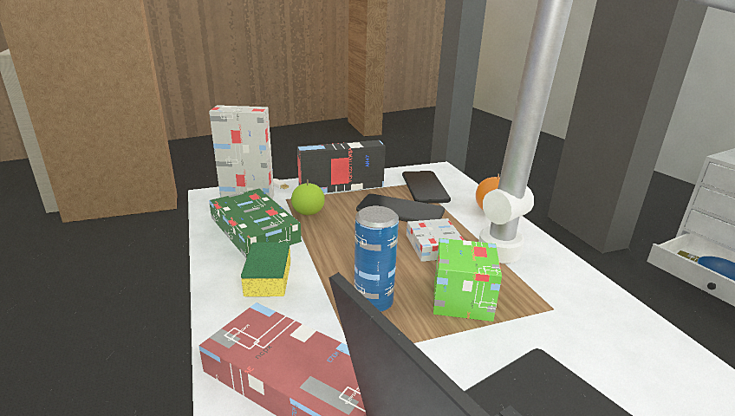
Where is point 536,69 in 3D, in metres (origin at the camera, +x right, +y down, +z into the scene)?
(0.216, -0.176, 0.585)

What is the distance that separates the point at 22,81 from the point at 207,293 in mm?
2039

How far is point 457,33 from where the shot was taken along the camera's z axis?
2665 mm

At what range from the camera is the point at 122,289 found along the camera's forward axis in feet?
6.161

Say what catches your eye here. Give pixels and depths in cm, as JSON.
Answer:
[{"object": "box", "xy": [242, 149], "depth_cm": 82.6}]

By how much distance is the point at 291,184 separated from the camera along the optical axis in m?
0.962

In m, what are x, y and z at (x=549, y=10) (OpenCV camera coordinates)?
(0.219, -0.237, 0.552)

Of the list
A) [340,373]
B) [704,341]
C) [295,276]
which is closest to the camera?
[340,373]

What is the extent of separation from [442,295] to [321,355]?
183mm

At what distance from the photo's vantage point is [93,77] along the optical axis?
212.1 cm

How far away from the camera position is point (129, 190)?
2.395 m

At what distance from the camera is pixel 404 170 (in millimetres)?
1048

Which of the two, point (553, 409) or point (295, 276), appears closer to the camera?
point (553, 409)

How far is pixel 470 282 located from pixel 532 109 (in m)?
0.244

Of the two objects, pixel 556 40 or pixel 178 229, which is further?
pixel 178 229

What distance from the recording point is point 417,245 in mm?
723

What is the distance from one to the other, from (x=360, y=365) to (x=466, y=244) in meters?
0.324

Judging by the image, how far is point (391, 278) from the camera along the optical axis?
581mm
